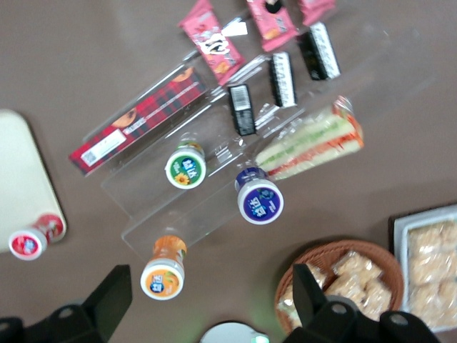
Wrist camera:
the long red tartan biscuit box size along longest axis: 9.1 in
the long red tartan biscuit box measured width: 1.6 in
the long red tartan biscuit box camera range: 15.8 in
